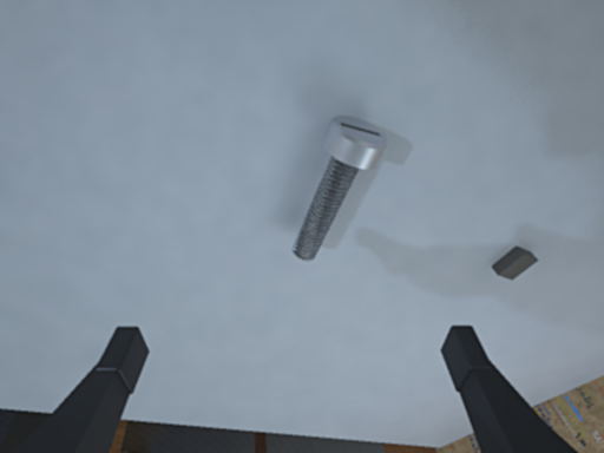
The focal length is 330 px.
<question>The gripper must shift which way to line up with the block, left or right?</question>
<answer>right</answer>
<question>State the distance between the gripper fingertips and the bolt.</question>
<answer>around 11.5 centimeters</answer>
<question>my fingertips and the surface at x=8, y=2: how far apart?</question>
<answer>around 19.5 centimeters</answer>
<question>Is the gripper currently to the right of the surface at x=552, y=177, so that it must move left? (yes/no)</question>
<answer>no</answer>
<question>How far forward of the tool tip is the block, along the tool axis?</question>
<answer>around 16.0 centimeters</answer>
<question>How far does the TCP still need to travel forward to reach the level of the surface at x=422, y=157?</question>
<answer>around 14.8 centimeters</answer>
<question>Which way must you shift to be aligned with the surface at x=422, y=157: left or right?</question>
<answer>right</answer>
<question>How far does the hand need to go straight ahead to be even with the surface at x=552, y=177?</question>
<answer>around 16.5 centimeters</answer>
